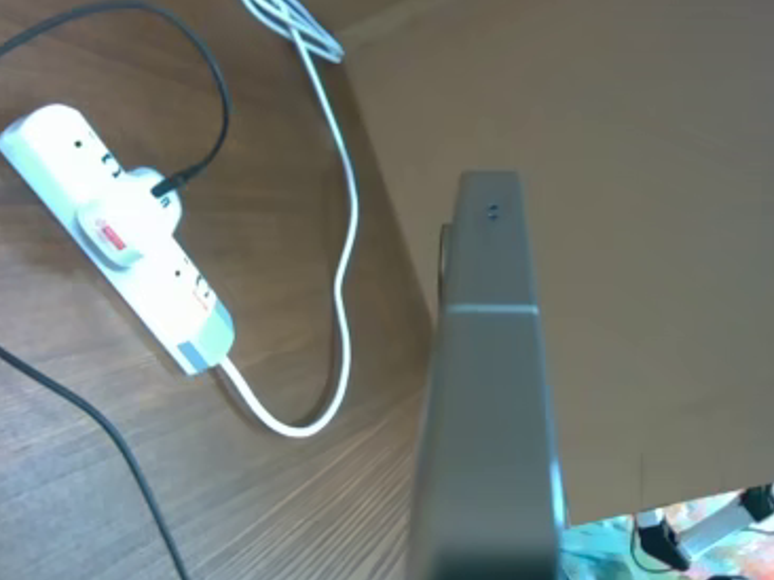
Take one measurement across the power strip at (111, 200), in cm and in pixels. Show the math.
Real size ≈ 20.5 cm
Edges: (37, 111), (232, 345)
Size in the image = sqrt((232 - 37)^2 + (345 - 111)^2) = 305 px
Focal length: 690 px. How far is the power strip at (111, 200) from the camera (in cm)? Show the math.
Depth = focal length * real size / size in the image = 690 * 20.5 / 305 = 46.4 cm
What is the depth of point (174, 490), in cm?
49.3
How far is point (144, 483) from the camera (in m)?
0.470
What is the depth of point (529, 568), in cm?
6.0
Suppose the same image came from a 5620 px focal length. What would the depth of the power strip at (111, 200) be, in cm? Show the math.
Depth = focal length * real size / size in the image = 5620 * 20.5 / 305 = 377.7 cm
